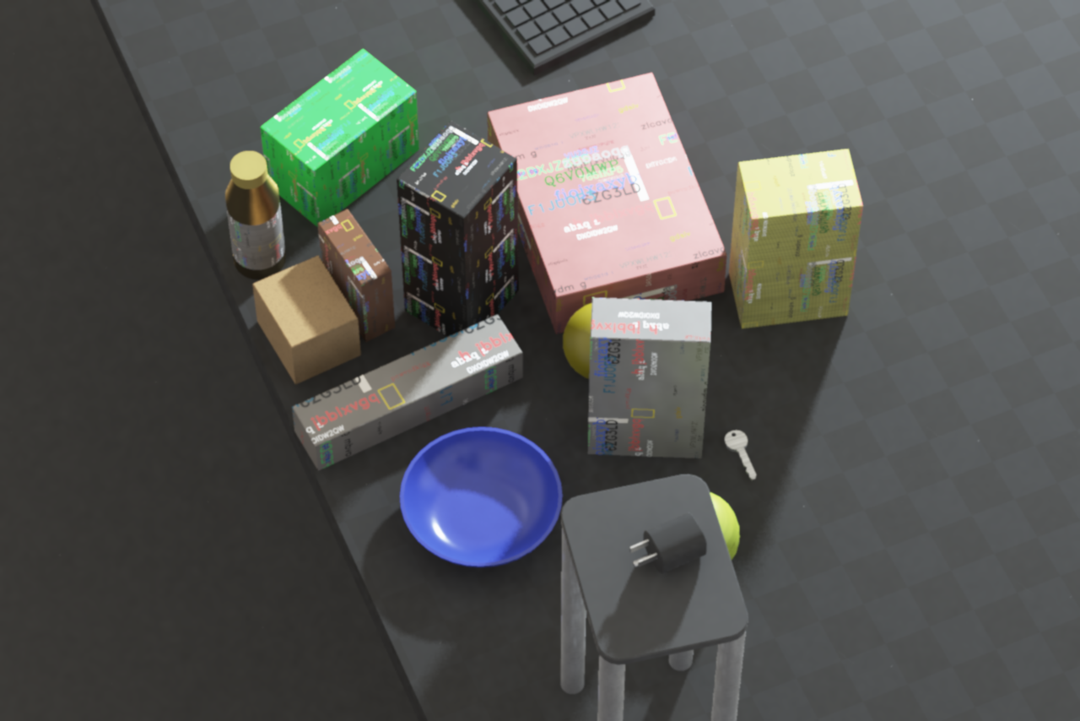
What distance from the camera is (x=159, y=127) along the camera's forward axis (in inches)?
114.33

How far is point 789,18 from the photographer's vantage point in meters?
2.972

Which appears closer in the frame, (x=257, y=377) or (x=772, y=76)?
(x=772, y=76)

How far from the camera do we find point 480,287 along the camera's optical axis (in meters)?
2.724

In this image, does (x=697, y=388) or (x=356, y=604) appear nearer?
(x=697, y=388)

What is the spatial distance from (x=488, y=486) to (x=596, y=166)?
0.308 meters

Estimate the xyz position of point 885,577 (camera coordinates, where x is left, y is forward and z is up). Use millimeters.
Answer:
(-280, 2649, -176)

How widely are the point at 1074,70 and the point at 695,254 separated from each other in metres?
0.429

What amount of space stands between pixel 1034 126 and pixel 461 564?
2.248 ft

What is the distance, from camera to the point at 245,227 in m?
2.749

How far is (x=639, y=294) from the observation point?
2.767m

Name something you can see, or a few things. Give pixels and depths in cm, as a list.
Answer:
- box [341, 137]: 279.2 cm

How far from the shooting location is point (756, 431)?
2726 mm

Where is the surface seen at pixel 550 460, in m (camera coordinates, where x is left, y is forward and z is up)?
(-0.009, 2.674, -0.082)

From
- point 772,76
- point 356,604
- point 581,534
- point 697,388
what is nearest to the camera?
point 581,534

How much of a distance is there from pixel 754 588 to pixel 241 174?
21.41 inches

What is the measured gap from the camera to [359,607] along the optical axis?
11.022 ft

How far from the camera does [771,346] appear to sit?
9.100 feet
